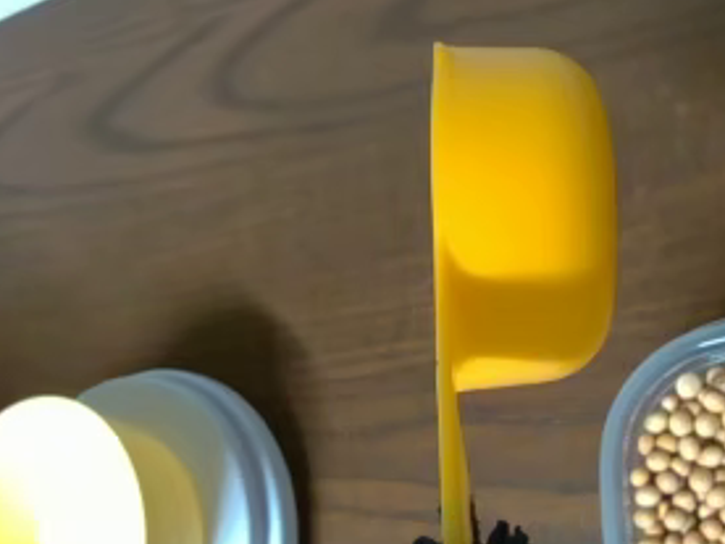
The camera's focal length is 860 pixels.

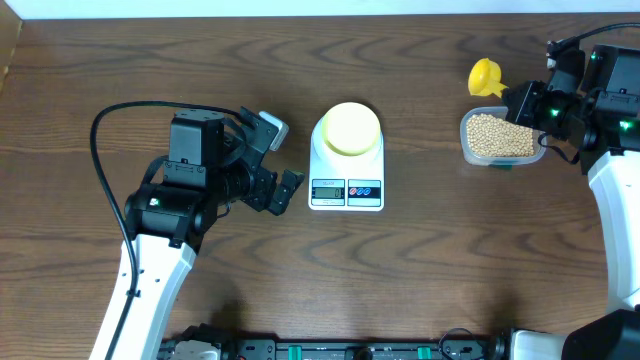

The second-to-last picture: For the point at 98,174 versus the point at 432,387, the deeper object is the point at 98,174.
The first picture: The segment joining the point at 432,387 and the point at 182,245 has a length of 16.8 centimetres.
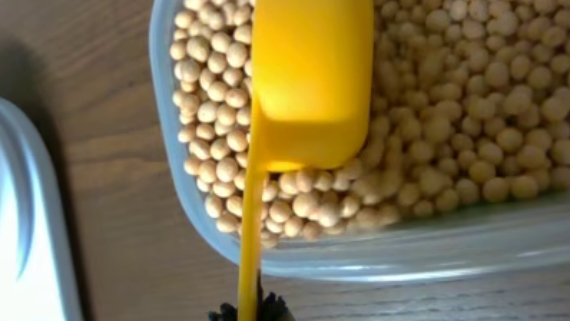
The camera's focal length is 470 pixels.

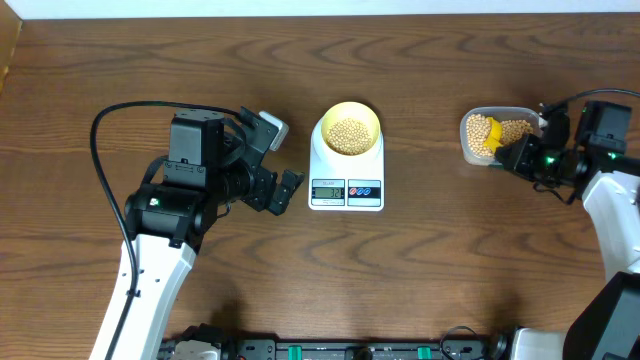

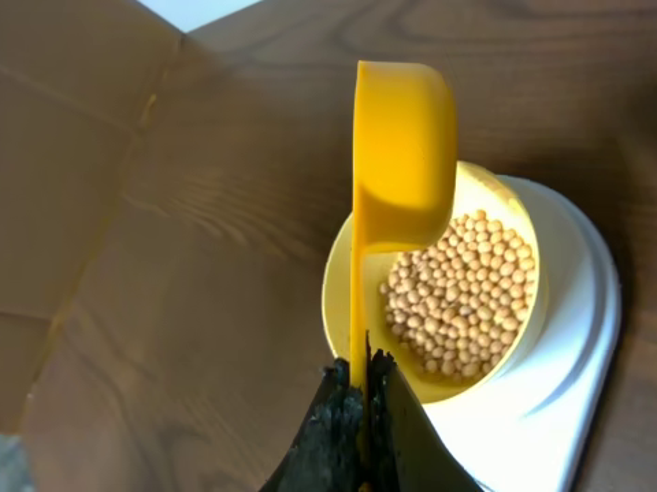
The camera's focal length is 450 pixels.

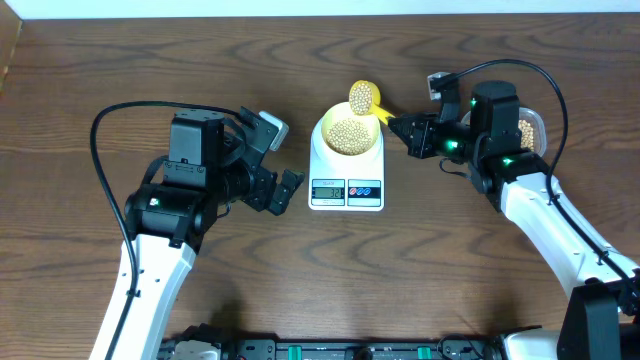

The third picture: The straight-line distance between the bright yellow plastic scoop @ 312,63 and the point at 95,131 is 20.2 centimetres.
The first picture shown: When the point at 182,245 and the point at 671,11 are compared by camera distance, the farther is the point at 182,245.
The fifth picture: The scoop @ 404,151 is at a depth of 11.7 centimetres.
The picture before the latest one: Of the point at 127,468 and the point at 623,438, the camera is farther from the point at 127,468.
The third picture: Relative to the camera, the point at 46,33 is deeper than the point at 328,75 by 17.8 centimetres.
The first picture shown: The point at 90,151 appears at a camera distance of 51.0 centimetres.
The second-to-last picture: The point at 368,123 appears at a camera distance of 11.9 centimetres.
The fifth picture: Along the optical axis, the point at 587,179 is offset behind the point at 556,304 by 4.7 centimetres.
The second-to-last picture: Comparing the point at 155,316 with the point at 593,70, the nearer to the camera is the point at 593,70.
